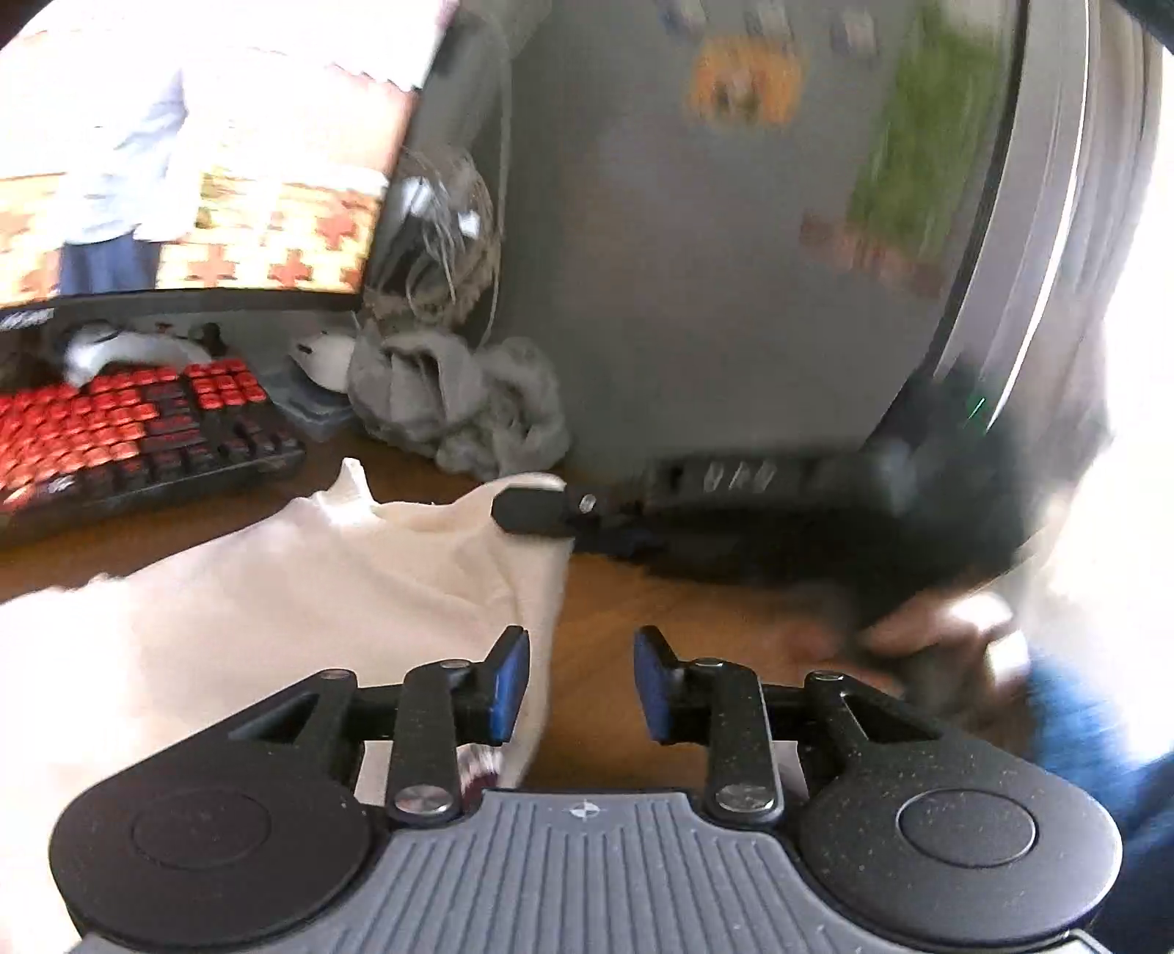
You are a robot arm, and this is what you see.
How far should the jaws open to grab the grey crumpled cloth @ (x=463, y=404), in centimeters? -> 10.2 centimeters
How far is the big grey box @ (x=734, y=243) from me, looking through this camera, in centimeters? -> 38.2 centimeters
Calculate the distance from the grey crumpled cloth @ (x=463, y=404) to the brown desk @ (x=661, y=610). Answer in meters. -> 0.207 meters
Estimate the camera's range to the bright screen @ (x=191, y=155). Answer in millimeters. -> 244 millimeters
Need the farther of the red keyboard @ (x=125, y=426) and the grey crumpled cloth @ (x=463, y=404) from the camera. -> the grey crumpled cloth
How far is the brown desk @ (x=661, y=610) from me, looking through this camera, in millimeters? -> 335 millimeters
